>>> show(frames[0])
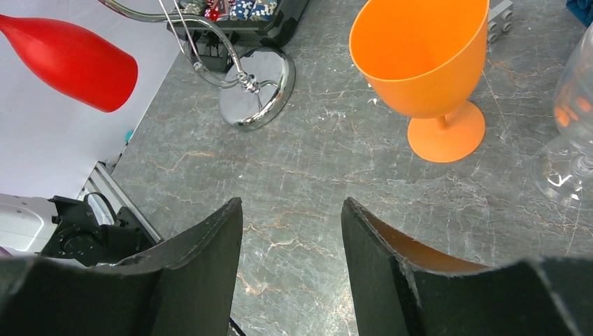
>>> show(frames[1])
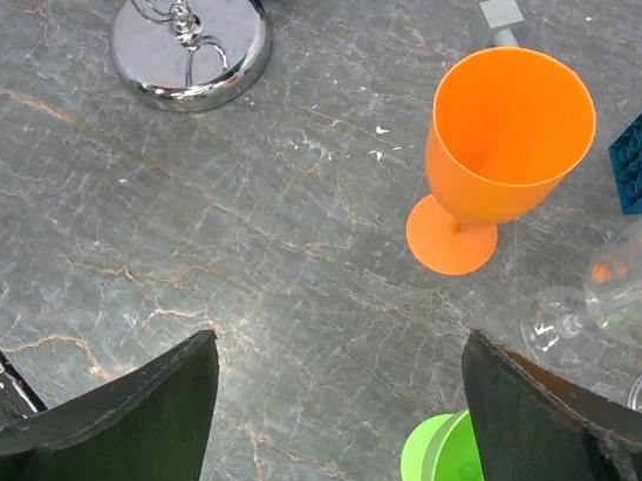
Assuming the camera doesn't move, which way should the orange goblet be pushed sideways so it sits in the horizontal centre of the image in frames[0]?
left

